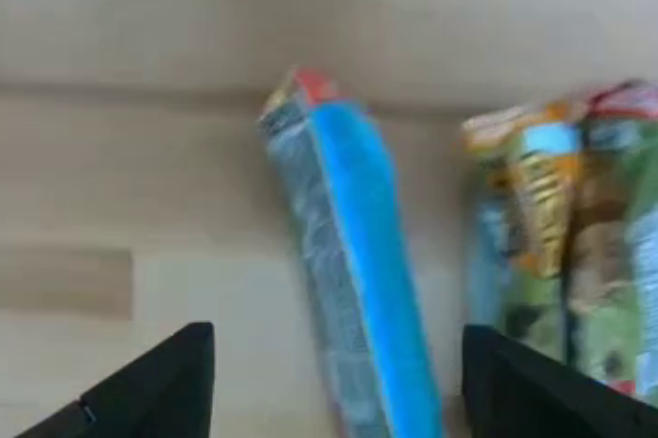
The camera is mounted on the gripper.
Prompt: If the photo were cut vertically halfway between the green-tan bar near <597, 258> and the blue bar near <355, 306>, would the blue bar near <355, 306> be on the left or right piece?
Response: left

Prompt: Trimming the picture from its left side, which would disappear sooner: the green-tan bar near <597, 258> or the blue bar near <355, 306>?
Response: the blue bar

